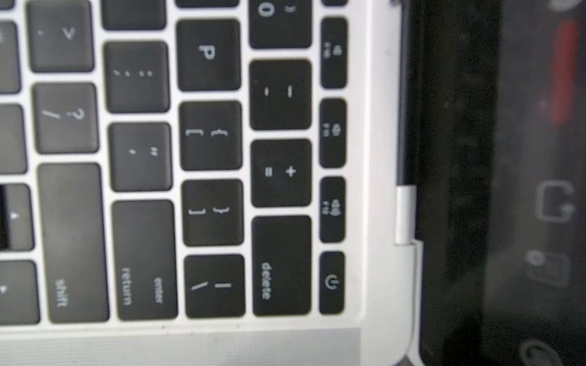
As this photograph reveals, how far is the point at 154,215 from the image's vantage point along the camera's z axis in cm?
7.5

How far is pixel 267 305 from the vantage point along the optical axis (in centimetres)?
8.3

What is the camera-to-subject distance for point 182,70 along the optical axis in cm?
7.4

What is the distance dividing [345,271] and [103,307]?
66 mm

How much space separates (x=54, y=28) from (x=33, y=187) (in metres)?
0.036

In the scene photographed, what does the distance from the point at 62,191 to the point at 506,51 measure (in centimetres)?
10.3

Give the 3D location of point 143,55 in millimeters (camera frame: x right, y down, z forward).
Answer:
(-37, -29, 73)

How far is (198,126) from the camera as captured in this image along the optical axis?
0.076 meters

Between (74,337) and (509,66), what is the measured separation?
0.117 metres

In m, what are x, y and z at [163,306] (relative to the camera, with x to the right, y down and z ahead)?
(-0.035, 0.030, 0.076)

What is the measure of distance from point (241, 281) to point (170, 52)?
0.187 ft

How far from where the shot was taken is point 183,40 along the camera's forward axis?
75 mm

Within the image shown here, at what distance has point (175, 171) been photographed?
76mm

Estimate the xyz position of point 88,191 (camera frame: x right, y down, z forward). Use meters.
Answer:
(-0.051, 0.002, 0.071)

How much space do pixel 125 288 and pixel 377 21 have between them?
0.297 ft

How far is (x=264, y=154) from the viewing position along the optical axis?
8.0cm

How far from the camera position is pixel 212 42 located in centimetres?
7.6

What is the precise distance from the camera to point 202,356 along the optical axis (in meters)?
0.080
